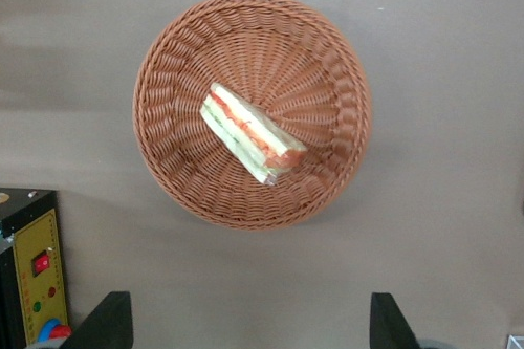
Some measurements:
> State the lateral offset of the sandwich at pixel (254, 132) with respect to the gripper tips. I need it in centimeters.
That's 2.1 centimeters to the left.
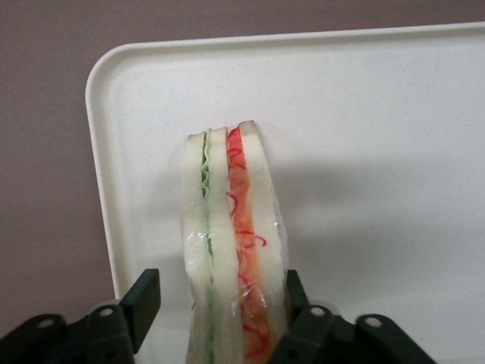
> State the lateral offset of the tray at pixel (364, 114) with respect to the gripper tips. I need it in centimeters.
That's 9.5 centimeters to the right.
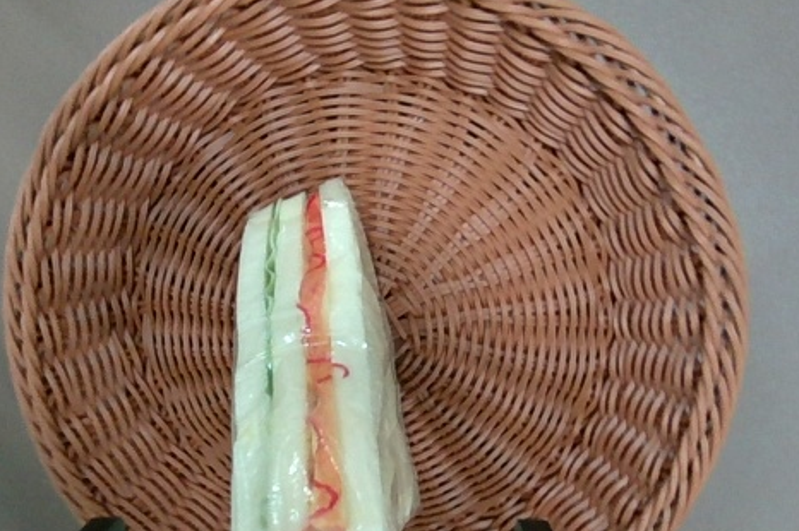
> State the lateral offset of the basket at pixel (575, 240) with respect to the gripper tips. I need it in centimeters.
That's 9.8 centimeters to the right.
